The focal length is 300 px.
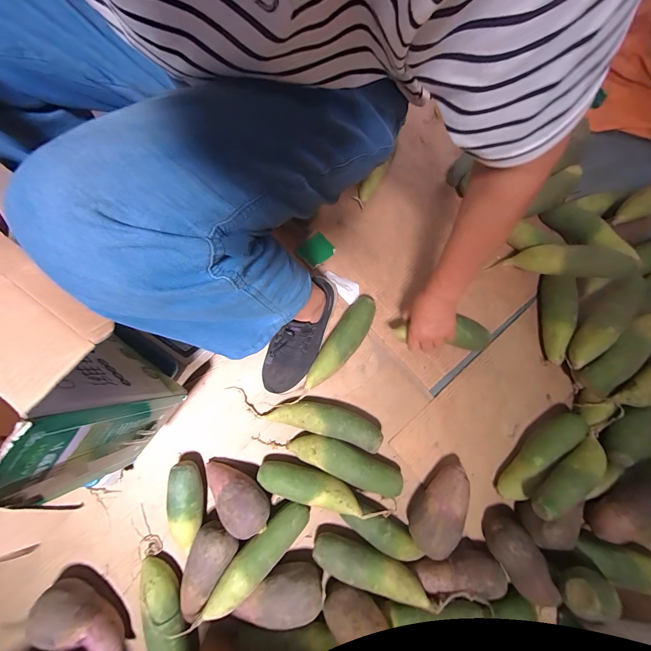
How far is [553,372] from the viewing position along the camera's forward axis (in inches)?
24.32

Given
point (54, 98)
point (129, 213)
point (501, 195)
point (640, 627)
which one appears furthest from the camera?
point (640, 627)

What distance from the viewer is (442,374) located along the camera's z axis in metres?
0.608

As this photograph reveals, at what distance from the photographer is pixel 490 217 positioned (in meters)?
0.319

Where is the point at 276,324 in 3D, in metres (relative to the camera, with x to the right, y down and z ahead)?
(-0.069, -0.001, 0.427)

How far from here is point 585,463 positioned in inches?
20.01

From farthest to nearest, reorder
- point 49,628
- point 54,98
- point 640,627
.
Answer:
point 640,627 → point 49,628 → point 54,98

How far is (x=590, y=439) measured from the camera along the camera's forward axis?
545mm

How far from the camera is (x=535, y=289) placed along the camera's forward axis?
64.0 centimetres

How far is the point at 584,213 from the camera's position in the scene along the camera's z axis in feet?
1.961

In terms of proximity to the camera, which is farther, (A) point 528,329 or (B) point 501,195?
(A) point 528,329

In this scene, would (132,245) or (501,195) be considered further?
(501,195)

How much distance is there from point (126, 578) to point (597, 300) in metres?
1.000

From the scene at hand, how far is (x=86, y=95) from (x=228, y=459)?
593 mm

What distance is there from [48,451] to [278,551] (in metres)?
0.393

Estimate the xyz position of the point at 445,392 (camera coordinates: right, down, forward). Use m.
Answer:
(0.240, 0.134, 0.601)

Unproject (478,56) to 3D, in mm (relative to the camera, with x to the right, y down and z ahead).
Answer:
(92, -162, 181)

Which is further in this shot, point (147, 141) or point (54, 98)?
point (54, 98)

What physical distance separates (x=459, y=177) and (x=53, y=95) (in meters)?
0.684

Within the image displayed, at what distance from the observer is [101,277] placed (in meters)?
0.180

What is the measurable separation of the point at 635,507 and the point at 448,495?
0.952ft

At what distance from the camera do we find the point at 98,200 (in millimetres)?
165

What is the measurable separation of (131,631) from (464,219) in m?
0.838
